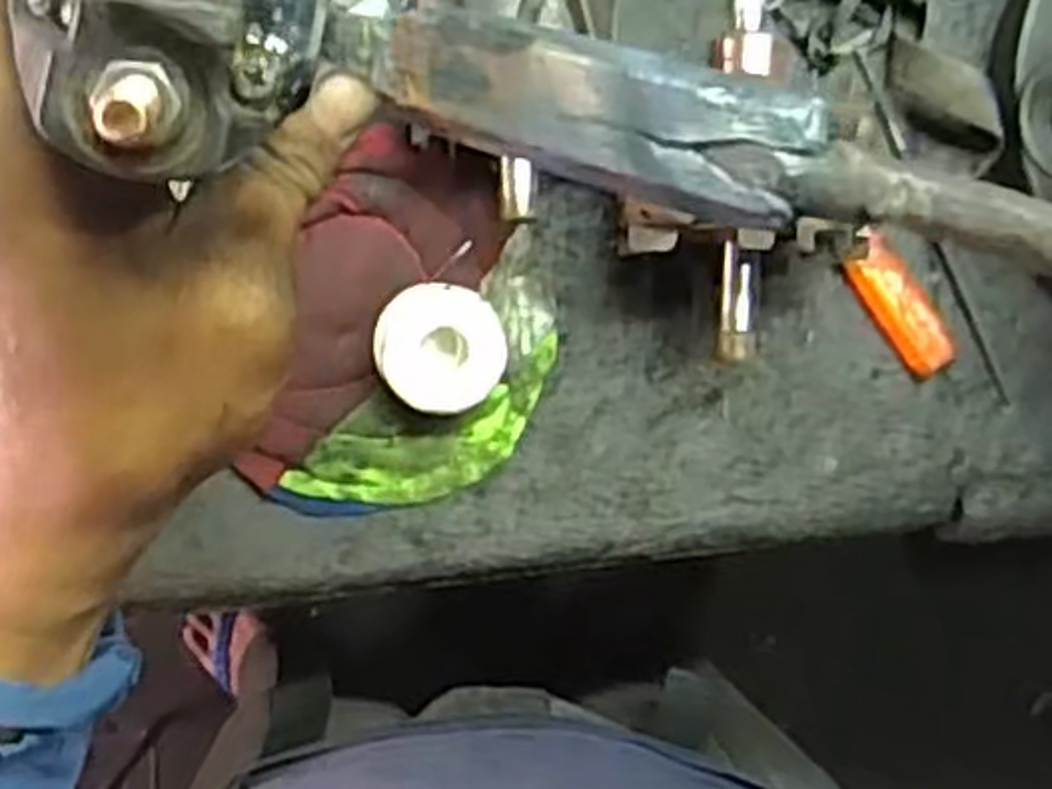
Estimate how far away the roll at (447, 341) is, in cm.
53.9
